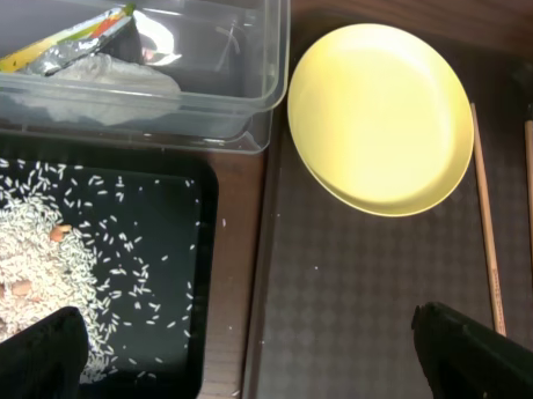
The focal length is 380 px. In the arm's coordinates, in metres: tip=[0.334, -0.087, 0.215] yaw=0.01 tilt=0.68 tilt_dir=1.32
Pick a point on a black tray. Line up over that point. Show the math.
Black tray: pixel (166, 212)
Spot straight below the gripper: (190, 283)
Gap right in the image ~ -0.022 m
Gap up in the image ~ 0.058 m
Image right, in the arm's axes = (cos(yaw), sin(yaw)) = (cos(0.01), sin(0.01)) = (1.000, 0.010)
Image up, in the arm's axes = (-sin(yaw), cos(yaw)) = (-0.010, 1.000)
Move = gap right * image right + gap up * image up = -0.022 * (1.000, 0.010) + 0.058 * (-0.010, 1.000) = (-0.023, 0.058) m
Goal = tip + move = (0.334, -0.087) + (-0.023, 0.058) = (0.311, -0.029) m
Length of the move = sqrt((-0.023)**2 + 0.058**2) = 0.062 m
Lined up to begin with (within 0.02 m)? 0.062 >= 0.02, so no
